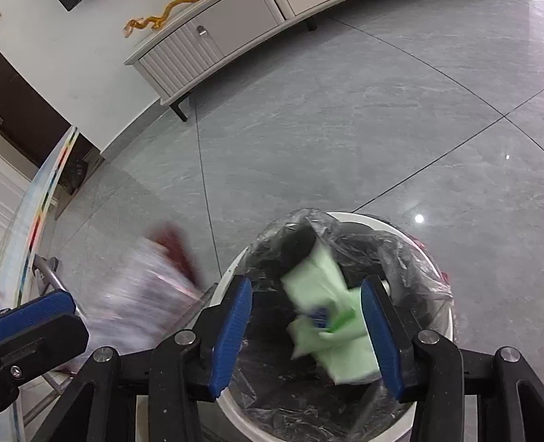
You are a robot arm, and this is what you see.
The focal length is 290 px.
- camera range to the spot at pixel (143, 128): 146.3 cm
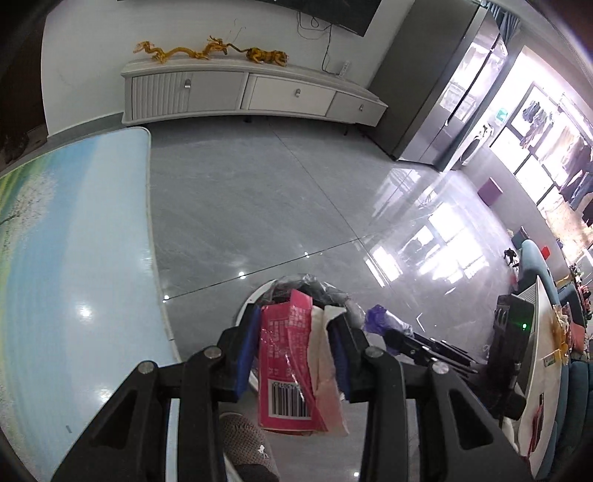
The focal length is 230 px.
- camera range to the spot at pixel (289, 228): 85.6 cm
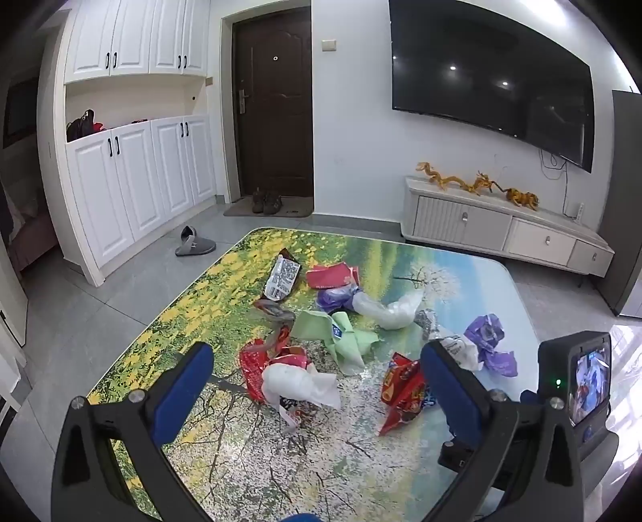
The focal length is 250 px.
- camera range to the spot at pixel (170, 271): 126.8 cm
